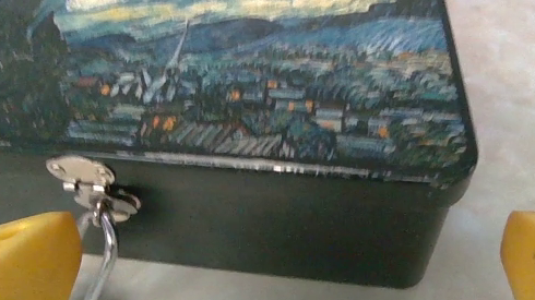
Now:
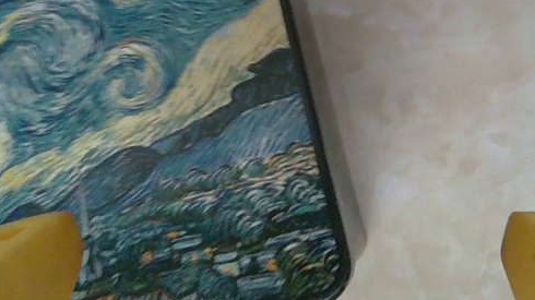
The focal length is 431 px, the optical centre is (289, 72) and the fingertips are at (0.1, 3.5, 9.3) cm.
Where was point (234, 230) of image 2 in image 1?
[345, 96]
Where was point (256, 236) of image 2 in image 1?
[369, 105]
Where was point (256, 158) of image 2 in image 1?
[385, 51]
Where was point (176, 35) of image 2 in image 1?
out of view
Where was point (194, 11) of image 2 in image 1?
out of view
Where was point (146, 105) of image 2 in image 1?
out of view
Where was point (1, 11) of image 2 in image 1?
out of view
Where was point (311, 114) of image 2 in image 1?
[448, 35]
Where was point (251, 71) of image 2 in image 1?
out of view
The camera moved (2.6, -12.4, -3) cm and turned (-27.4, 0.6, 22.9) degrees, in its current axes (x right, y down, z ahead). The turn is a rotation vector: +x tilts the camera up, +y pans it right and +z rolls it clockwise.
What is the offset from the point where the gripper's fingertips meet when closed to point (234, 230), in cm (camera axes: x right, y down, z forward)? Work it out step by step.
Same point in image 1: (345, 96)
Lens distortion: small
Without the rotation = (345, 96) rotated by (27.4, -0.6, -22.9) degrees = (307, -142)
Disparity in y = -142 − 230 = -372 px
Pixels from centre = -142 − 72 = -214 px
Depth = (focal length × move down − pixels from centre × move ahead) ÷ disparity = (431 × (-12.4) − (-214) × (-3)) ÷ (-372) = (-5344.4 − 642) ÷ (-372) = -5986.4 ÷ (-372) = 16.1 cm
Right of the camera = (x − centre x) × depth ÷ focal length = (234 − 289) × 16.1 ÷ 431 = -2.1 cm
Down from the camera = (y − centre y) × depth ÷ focal length = (230 − 72) × 16.1 ÷ 431 = 5.9 cm
Offset = (right, down, depth) − fingertips = (-2.1, 5.9, 16.1) − (0.1, 3.5, 9.3) = (-2.2, 2.4, 6.8) cm
Is that point where the fingertips would close? no
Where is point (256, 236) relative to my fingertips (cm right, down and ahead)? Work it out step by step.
Same point in image 1: (369, 105)
Lens distortion: small
Without the rotation = (369, 105) rotated by (27.4, -0.6, -22.9) degrees = (335, -143)
Disparity in y = -143 − 236 = -379 px
Pixels from centre = -143 − 72 = -215 px
Depth = (focal length × move down − pixels from centre × move ahead) ÷ disparity = (431 × (-12.4) − (-215) × (-3)) ÷ (-379) = (-5344.4 − 645) ÷ (-379) = -5989.4 ÷ (-379) = 15.8 cm
Right of the camera = (x − centre x) × depth ÷ focal length = (256 − 289) × 15.8 ÷ 431 = -1.2 cm
Down from the camera = (y − centre y) × depth ÷ focal length = (236 − 72) × 15.8 ÷ 431 = 6.0 cm
Offset = (right, down, depth) − fingertips = (-1.2, 6.0, 15.8) − (0.1, 3.5, 9.3) = (-1.3, 2.5, 6.5) cm
Is that point where the fingertips would close? no
